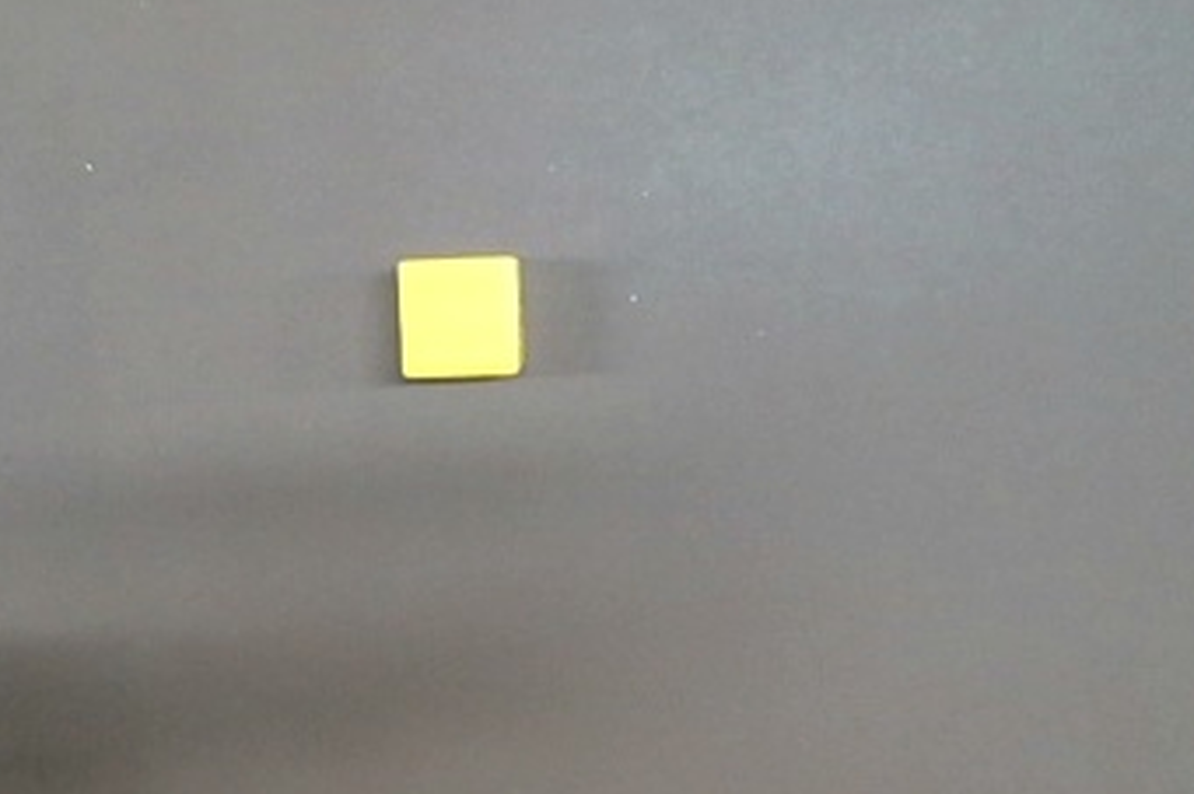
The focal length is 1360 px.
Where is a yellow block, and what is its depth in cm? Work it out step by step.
Position in the image: (456, 299)
Opposite edges: (457, 256), (462, 375)
Apparent span = √((462 − 457)² + (375 − 256)²) = 119 px
True span ≈ 5.1 cm
Depth = focal length × true span ÷ apparent span = 1360 × 5.1 ÷ 119 = 58.3 cm
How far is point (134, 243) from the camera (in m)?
0.63
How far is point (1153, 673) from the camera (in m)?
0.62
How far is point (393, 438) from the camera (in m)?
0.63
